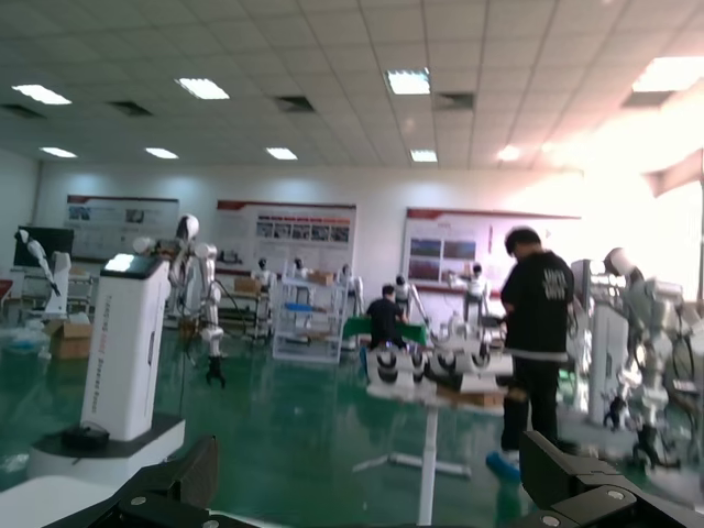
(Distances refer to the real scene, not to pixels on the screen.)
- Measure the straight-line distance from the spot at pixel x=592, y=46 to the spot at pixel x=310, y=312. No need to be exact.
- Approx. 419 cm.
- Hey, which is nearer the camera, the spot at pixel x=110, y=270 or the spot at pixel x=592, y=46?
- The spot at pixel x=110, y=270.
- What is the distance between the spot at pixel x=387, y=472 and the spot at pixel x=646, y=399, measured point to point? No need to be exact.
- Approx. 136 cm.
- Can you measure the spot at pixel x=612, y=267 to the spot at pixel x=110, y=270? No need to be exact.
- Approx. 267 cm.
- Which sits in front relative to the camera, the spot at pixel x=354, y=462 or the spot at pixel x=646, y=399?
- The spot at pixel x=646, y=399.
